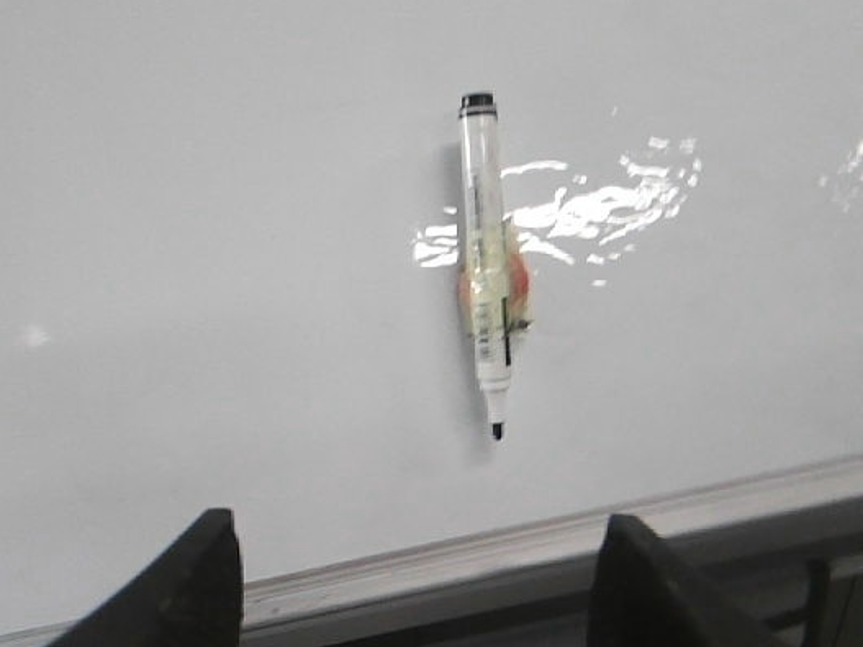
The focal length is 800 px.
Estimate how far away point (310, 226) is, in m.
0.339
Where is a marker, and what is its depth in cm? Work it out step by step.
Pixel: (480, 171)
Edge pixels: (472, 93), (500, 439)
Size in pixels = √((500 - 472)² + (439 - 93)²) = 347 px
Physical size ≈ 13.9 cm
Depth = focal length × physical size / size in pixels = 800 × 13.9 / 347 = 32.0 cm
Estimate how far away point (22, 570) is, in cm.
34.3
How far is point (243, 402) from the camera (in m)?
0.343
